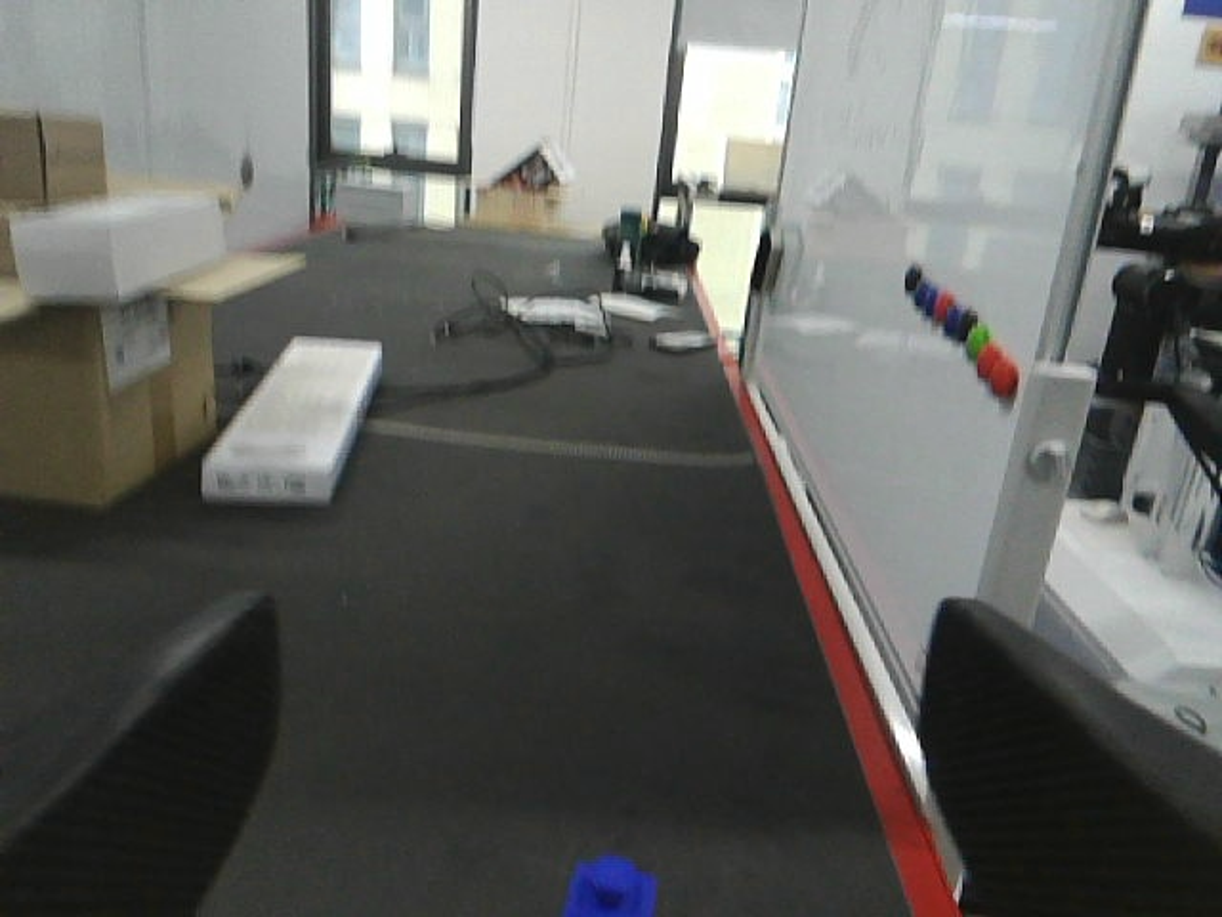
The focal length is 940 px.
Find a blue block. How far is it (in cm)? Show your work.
Position in the image: (608, 887)
Edges: (569, 886), (655, 886)
Size in pixels = 655 - 569 = 86 px
Actual size ≈ 4.8 cm
Distance from the camera = focal length · actual size / size in pixels = 940 · 4.8 / 86 = 52.5 cm
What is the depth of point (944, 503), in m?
0.759
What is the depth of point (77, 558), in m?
0.962
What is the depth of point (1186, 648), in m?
1.615
